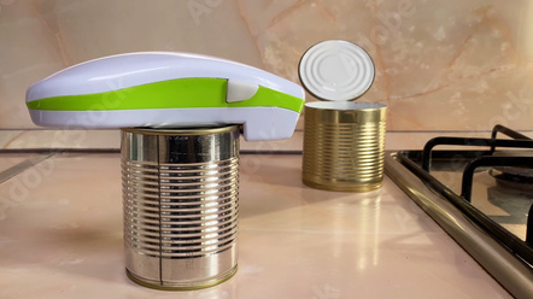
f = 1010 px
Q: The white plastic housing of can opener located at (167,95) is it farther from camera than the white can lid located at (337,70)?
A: No.
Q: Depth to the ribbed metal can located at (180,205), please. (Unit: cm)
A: 64.9
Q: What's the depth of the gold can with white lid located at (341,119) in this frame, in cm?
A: 91.4
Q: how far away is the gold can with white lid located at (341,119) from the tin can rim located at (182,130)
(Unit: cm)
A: 30.1
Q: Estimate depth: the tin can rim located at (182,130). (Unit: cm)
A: 64.3
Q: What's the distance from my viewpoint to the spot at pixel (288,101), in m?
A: 0.689
